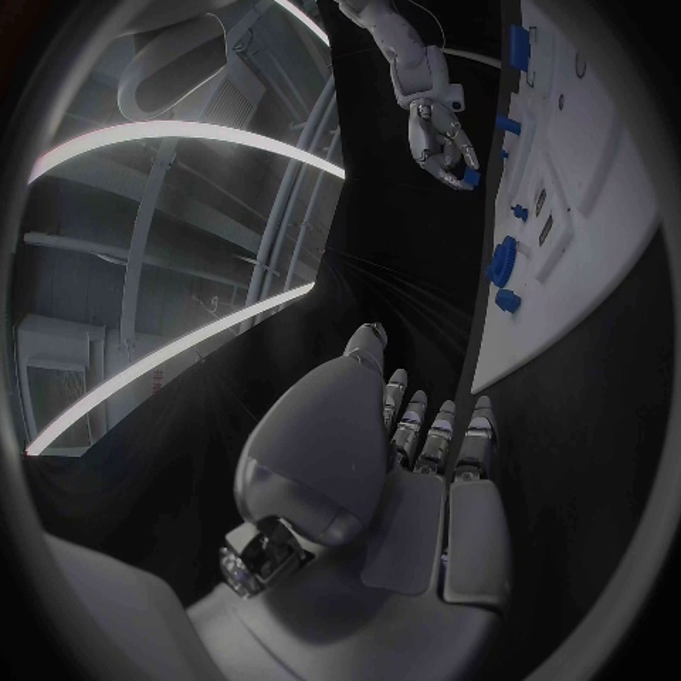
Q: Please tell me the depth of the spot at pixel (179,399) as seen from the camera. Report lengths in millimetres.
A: Somewhere near 637 millimetres.
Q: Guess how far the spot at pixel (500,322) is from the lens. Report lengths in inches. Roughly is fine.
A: 6 inches or so.
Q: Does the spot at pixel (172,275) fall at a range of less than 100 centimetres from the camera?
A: no
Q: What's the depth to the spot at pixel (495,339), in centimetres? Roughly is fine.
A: About 16 centimetres.
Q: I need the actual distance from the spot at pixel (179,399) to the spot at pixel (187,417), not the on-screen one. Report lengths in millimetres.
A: Close to 107 millimetres.
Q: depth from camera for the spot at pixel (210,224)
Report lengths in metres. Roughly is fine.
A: Around 1.70 metres.
